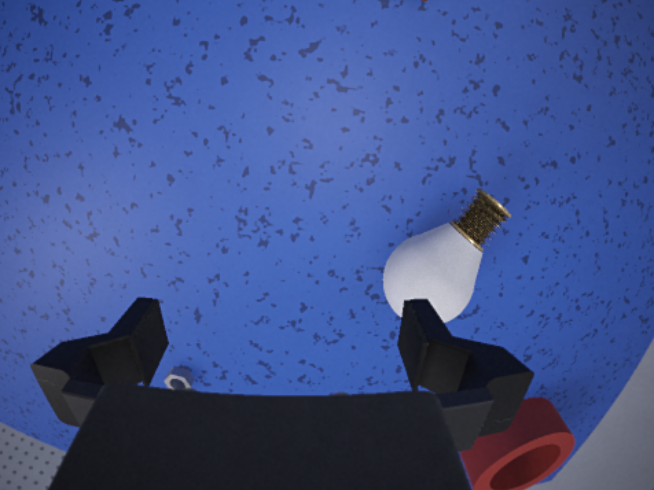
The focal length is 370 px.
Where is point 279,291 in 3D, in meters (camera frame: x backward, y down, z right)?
(-0.233, 0.030, -0.030)

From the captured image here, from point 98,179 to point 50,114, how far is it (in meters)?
0.057

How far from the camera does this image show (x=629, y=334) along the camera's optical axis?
11.00 inches

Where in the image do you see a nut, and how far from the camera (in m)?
(182, 375), 0.250 m

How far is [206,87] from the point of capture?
18.1 centimetres

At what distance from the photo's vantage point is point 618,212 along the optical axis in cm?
22.5

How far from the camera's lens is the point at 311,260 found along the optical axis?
225 mm

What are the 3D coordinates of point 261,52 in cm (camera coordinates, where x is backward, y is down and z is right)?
(-17.6, -10.2, -3.4)

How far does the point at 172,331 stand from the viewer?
24.3 cm

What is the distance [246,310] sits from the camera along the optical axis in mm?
238

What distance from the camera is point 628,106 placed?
0.630 ft

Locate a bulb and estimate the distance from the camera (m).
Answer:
(443,260), 0.181 m

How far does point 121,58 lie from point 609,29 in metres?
0.319

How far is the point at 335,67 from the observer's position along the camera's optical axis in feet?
0.594
